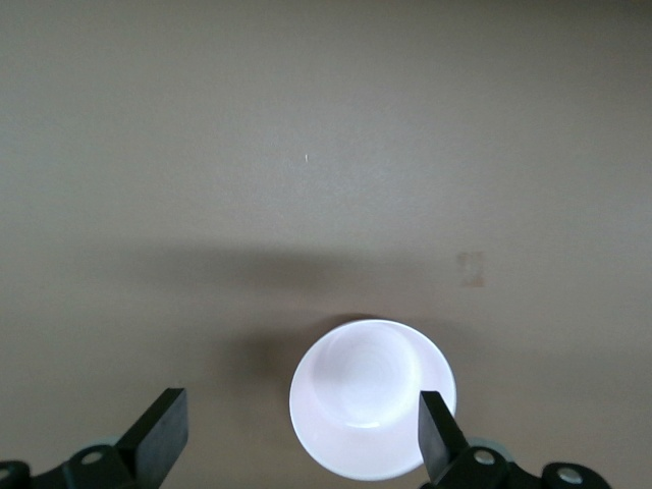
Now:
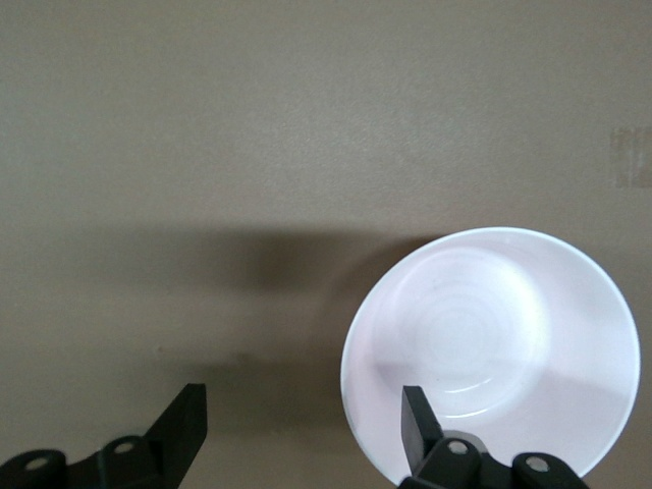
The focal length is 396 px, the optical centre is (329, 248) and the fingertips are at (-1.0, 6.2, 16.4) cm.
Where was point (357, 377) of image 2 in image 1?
[301, 390]
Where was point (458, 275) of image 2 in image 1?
[369, 339]
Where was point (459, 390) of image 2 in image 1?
[364, 409]
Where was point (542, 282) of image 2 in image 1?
[416, 348]
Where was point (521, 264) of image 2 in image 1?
[404, 336]
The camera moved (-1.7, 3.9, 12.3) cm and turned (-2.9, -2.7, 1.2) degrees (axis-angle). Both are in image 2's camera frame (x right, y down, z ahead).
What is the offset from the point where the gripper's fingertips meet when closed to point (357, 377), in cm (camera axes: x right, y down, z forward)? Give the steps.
In image 1: (301, 390)
Lens distortion: small
With the camera's turn undone = (301, 390) rotated by (2.9, 2.7, -1.2) degrees = (323, 368)
Disparity in x = 323 - 357 = -34 px
Pixels from centre = 323 - 329 = -6 px
Depth = (focal length * move right - pixels from centre * move ahead) / disparity = (396 * (-1.7) - (-6) * 12.3) / (-34) = (-673.2 - (-73.8)) / (-34) = -599.4 / (-34) = 17.6 cm
Right of the camera = (x - centre x) * depth / focal length = (357 - 329) * 17.6 / 396 = 1.2 cm
Down from the camera = (y - centre y) * depth / focal length = (377 - 248) * 17.6 / 396 = 5.7 cm
Offset = (right, down, depth) - fingertips = (1.2, 5.7, 17.6) - (-1.0, 6.2, 16.4) = (2.2, -0.5, 1.2) cm
Between the fingers? maybe
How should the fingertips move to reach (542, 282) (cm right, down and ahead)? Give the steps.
In image 1: (416, 348)
Lens distortion: small
With the camera's turn undone = (416, 348) rotated by (2.9, 2.7, -1.2) degrees = (437, 326)
Disparity in x = 437 - 542 = -105 px
Pixels from centre = 437 - 329 = 108 px
Depth = (focal length * move right - pixels from centre * move ahead) / disparity = (396 * (-1.7) - 108 * 12.3) / (-105) = (-673.2 - 1328.4) / (-105) = -2001.6 / (-105) = 19.1 cm
Right of the camera = (x - centre x) * depth / focal length = (542 - 329) * 19.1 / 396 = 10.3 cm
Down from the camera = (y - centre y) * depth / focal length = (282 - 248) * 19.1 / 396 = 1.6 cm
Offset = (right, down, depth) - fingertips = (10.3, 1.6, 19.1) - (-1.0, 6.2, 16.4) = (11.3, -4.6, 2.7) cm
Between the fingers? no
